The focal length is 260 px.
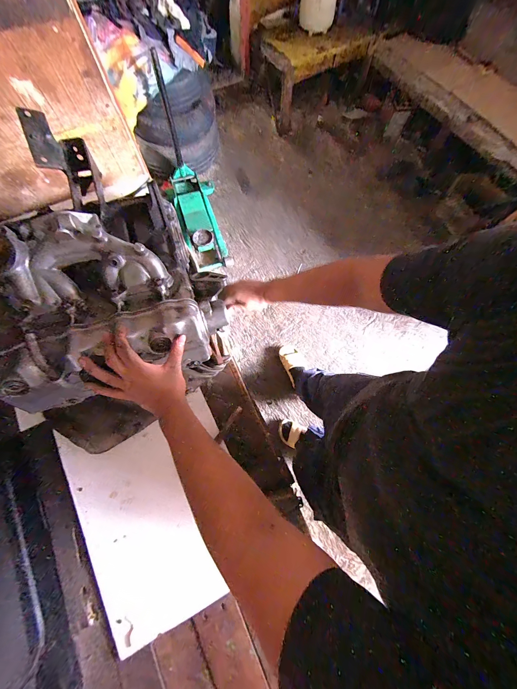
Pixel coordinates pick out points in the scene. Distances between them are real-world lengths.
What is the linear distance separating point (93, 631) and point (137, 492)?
0.260 meters

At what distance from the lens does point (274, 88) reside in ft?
5.336

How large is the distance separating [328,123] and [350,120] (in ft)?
0.476

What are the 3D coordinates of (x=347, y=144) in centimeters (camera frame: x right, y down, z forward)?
(64.9, -146.2, 188.2)

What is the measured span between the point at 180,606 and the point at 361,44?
246.7 cm

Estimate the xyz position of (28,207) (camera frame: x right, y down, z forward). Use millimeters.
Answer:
(-689, -411, 772)

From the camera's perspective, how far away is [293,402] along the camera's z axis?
131.5cm

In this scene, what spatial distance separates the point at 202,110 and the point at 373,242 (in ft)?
4.035

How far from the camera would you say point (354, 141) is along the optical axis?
1855 millimetres

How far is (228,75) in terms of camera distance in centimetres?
163.9

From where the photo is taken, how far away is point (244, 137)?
1.709 m

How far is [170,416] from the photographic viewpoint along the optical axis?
0.389 meters

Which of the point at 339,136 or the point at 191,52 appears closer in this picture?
the point at 191,52

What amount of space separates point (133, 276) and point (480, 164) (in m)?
2.113

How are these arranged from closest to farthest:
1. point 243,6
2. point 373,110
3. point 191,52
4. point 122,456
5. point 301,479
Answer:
point 122,456 < point 301,479 < point 191,52 < point 243,6 < point 373,110

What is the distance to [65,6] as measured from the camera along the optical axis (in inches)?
19.87

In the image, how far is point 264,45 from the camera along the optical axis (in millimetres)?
1472

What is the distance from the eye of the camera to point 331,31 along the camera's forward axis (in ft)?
5.118

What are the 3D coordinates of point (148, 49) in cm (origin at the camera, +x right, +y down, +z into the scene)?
(-46.9, -125.3, 109.2)

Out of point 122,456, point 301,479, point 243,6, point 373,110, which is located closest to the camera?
point 122,456

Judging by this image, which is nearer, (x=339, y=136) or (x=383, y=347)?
(x=383, y=347)

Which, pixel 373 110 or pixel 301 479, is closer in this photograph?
pixel 301 479

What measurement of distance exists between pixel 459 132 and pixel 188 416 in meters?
2.071
